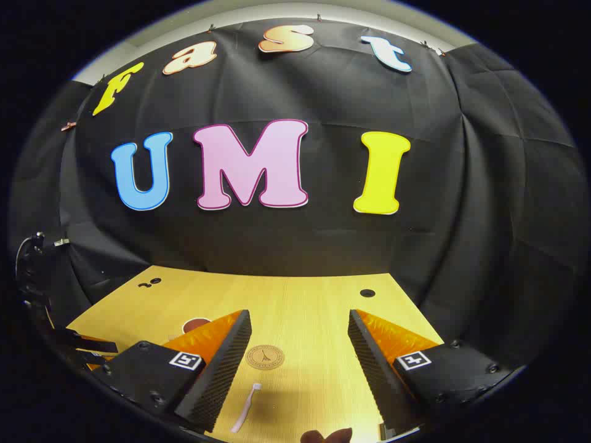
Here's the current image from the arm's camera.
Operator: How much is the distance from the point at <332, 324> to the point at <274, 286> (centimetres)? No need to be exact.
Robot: 28 centimetres
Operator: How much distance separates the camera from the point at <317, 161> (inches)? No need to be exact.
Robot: 23 inches
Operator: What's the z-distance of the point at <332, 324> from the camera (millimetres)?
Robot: 445 millimetres
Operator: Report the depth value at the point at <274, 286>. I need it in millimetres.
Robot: 663 millimetres
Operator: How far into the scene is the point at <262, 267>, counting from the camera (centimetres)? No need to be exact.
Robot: 71 centimetres
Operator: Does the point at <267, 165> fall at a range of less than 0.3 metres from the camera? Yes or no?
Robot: no
